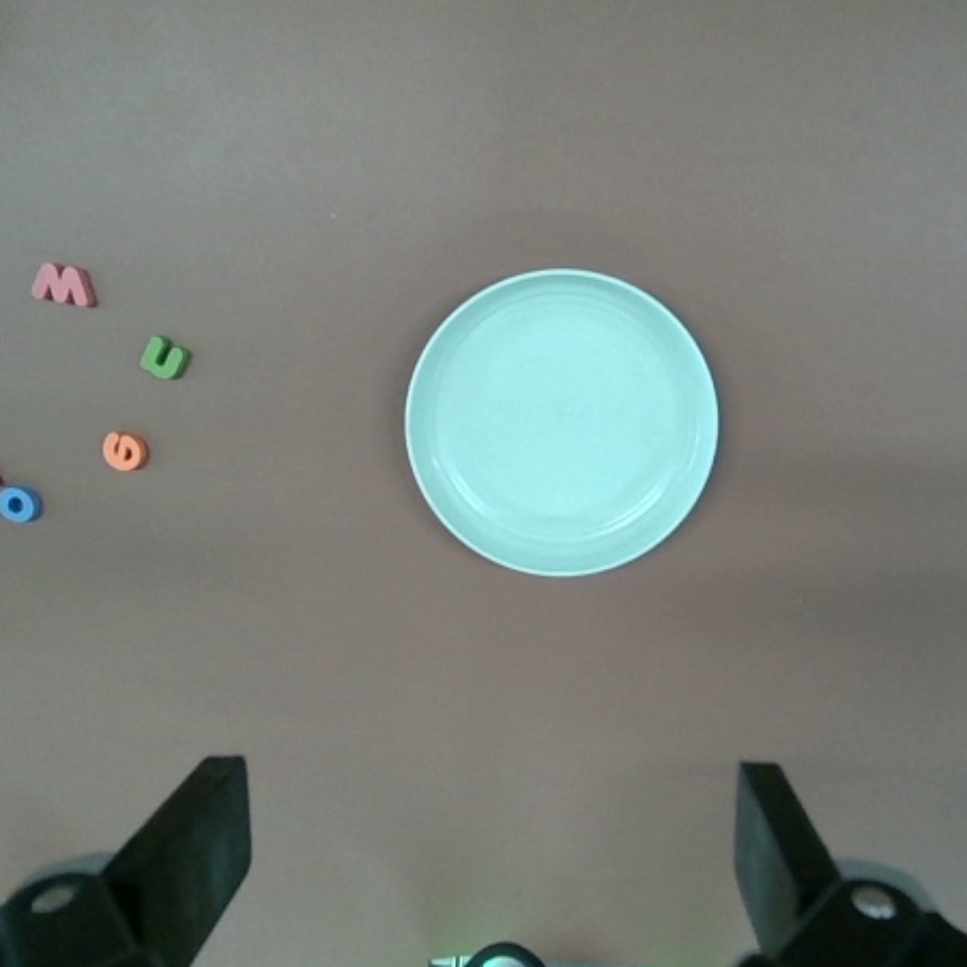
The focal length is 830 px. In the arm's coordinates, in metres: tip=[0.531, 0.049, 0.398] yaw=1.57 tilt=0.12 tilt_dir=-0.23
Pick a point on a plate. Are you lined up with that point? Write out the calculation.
Plate: pixel (561, 398)
Going straight down, the gripper lands at: (549, 428)
Gap right in the image ≈ 0.008 m
Gap up in the image ≈ 0.019 m
Image right, in the arm's axes = (cos(yaw), sin(yaw)) = (cos(1.57), sin(1.57)) = (0.001, 1.000)
Image up, in the arm's axes = (-sin(yaw), cos(yaw)) = (-1.000, 0.001)
Move = gap right * image right + gap up * image up = 0.008 * (0.001, 1.000) + 0.019 * (-1.000, 0.001) = (-0.019, 0.008) m
Target = tip + move = (0.531, 0.049) + (-0.019, 0.008) = (0.512, 0.057) m
Distance to move = sqrt((-0.019)^2 + 0.008^2) = 0.021 m
Lined up (within 0.02 m)? 0.021 >= 0.02, so no
